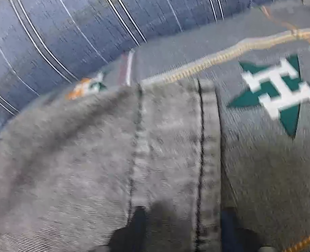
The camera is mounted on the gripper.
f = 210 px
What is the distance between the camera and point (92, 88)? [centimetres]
30 cm.
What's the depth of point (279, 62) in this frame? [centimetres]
19 cm.
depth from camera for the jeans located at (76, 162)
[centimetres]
17 cm.
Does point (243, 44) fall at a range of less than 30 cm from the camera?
Yes.
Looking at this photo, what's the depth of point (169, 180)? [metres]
0.14 m.
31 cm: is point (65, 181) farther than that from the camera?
No.
